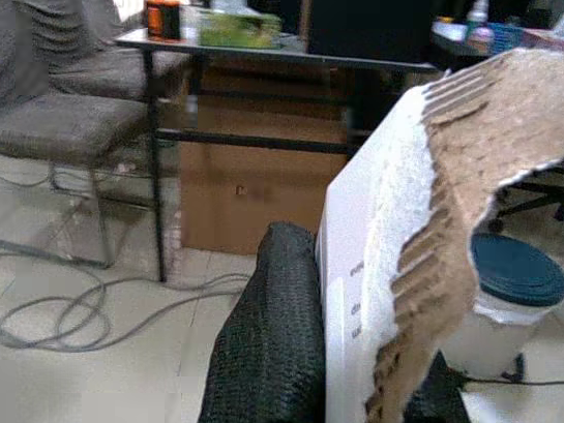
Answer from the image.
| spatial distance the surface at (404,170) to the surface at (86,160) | 1173 mm |
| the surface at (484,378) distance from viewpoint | 1044 mm |
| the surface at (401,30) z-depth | 917 mm |
